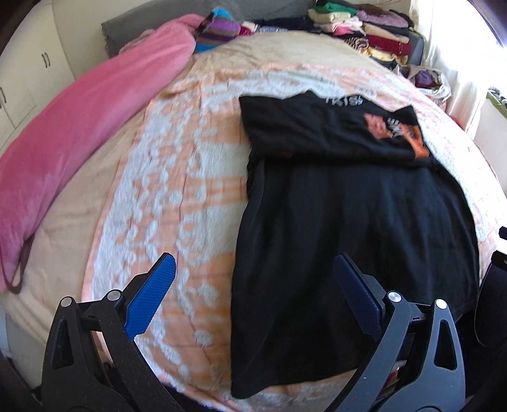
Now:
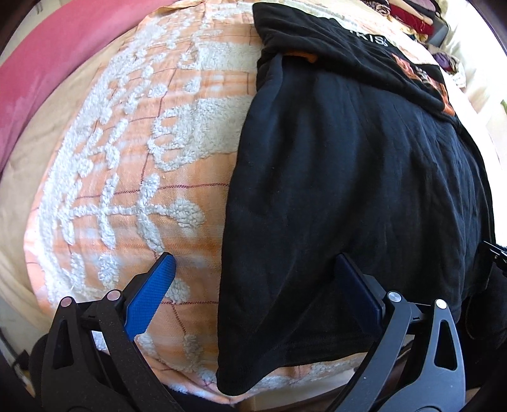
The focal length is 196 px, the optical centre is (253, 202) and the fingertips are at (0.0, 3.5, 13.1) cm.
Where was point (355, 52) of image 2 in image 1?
[325, 135]
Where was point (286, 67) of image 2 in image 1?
[268, 170]
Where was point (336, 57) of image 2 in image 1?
[306, 152]
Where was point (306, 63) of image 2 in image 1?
[284, 159]
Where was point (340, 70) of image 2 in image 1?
[312, 159]
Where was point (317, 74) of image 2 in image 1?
[292, 169]
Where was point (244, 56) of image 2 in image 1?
[237, 159]
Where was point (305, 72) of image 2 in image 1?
[283, 171]
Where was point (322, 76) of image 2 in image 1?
[296, 172]
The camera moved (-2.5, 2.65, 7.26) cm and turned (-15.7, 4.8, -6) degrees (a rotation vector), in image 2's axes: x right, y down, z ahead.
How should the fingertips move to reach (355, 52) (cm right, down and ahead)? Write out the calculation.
Same point in image 1: (325, 135)
Lens distortion: too large to triangulate
Estimated depth ≈ 15.4 cm
Right of the camera ≈ 11.9 cm
Down from the camera ≈ -17.5 cm
From the fingertips = (right, down, depth) - fingertips = (11.9, -17.5, 15.4) - (0.0, 3.5, 13.1) = (11.9, -21.0, 2.3) cm
Between the fingers? no
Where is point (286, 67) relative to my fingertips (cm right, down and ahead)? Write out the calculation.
Same point in image 1: (268, 170)
Lens distortion: too large to triangulate
Estimated depth ≈ 14.5 cm
Right of the camera ≈ 3.1 cm
Down from the camera ≈ -12.3 cm
From the fingertips = (right, down, depth) - fingertips = (3.1, -12.3, 14.5) - (0.0, 3.5, 13.1) = (3.1, -15.8, 1.4) cm
Between the fingers? no
